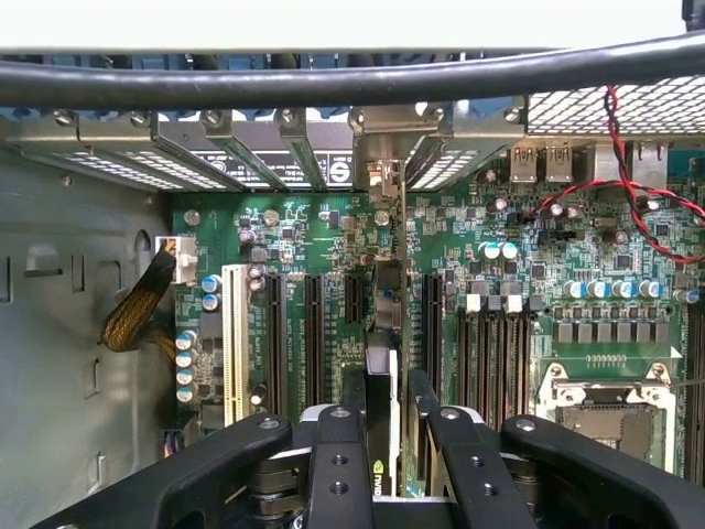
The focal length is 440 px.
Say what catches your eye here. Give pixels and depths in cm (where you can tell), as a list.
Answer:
- green motherboard (529, 254): 22.9 cm
- gpu (382, 369)
- processor socket (611, 413): 23.0 cm
- silver end bracket (386, 146): 12.9 cm

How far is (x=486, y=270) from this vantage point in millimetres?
229

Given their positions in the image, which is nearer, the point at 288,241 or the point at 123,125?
the point at 123,125

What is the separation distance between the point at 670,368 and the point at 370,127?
0.223 m

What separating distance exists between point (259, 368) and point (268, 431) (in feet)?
0.433

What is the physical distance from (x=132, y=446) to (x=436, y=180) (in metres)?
0.186

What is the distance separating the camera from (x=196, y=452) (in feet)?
0.303

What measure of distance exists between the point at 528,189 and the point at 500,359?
91mm

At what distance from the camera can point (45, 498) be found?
0.478 ft

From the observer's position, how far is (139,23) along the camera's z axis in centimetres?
7.5

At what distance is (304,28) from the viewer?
75 millimetres

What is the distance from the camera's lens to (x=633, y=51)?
0.072 m

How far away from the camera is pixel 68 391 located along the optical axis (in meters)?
0.158

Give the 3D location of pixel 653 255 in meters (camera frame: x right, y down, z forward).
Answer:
(0.161, -0.008, 0.229)

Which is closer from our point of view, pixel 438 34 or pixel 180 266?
pixel 438 34

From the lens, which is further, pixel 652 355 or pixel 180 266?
pixel 652 355

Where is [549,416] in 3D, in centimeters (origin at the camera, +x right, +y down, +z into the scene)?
(10.6, 7.9, 23.1)

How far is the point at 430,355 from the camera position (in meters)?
0.224
